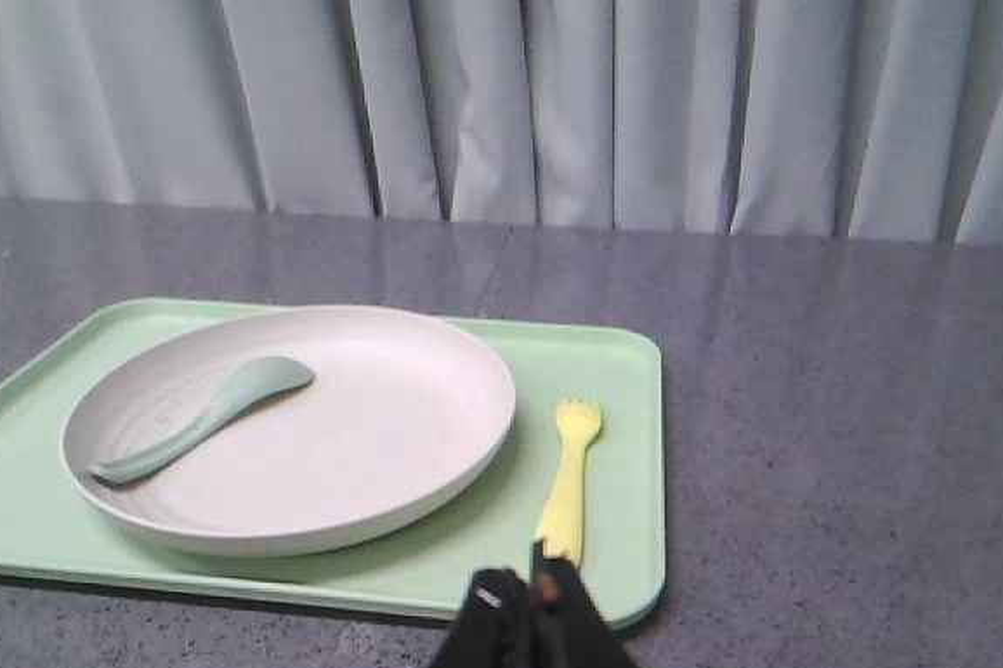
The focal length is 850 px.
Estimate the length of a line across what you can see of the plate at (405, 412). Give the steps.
Actual span ≈ 21.4 cm
Edges: (64, 462), (514, 402)
Span in pixels = √((514 − 64)² + (462 − 402)²) = 454 px
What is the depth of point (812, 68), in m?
0.674
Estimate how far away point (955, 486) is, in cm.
42.8
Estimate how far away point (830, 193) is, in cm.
72.8
